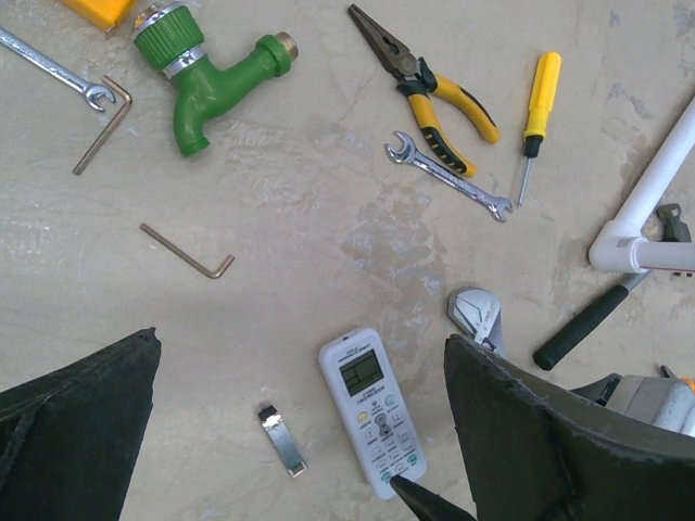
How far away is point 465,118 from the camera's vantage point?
15.87 inches

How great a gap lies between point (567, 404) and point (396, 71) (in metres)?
0.323

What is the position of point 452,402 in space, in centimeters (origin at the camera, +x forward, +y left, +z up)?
(13.2, -2.9, -4.0)

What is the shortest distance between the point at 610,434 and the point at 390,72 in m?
0.341

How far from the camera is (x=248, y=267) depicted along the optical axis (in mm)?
325

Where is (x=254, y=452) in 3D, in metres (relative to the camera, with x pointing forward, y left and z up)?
(0.331, 0.067, -0.138)

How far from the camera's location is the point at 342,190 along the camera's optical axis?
355 millimetres

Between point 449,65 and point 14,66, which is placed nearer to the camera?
point 14,66

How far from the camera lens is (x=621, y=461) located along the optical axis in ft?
0.205

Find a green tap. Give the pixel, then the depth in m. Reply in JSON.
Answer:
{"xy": [207, 76], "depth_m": 0.286}

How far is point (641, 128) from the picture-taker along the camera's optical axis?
19.86 inches

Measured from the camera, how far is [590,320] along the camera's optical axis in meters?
0.458

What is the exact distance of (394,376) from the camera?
0.355 meters

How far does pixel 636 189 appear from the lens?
1.582 feet

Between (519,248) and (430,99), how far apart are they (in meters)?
0.158

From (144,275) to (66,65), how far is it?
135 mm

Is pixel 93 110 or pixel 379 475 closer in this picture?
pixel 93 110

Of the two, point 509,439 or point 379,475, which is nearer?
point 509,439
